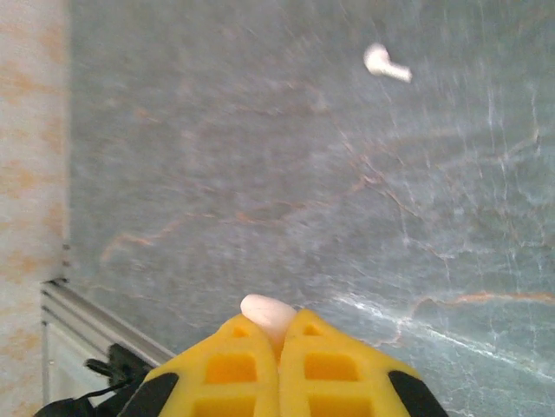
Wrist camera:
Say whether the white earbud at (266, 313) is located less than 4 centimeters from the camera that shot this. No
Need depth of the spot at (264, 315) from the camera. 8.6 centimeters
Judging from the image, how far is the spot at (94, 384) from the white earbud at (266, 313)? 56.2 centimeters
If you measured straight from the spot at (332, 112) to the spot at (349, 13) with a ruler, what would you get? 7.1 centimeters
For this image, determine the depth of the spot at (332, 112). 26.0 centimeters
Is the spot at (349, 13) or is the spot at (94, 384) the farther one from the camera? The spot at (94, 384)
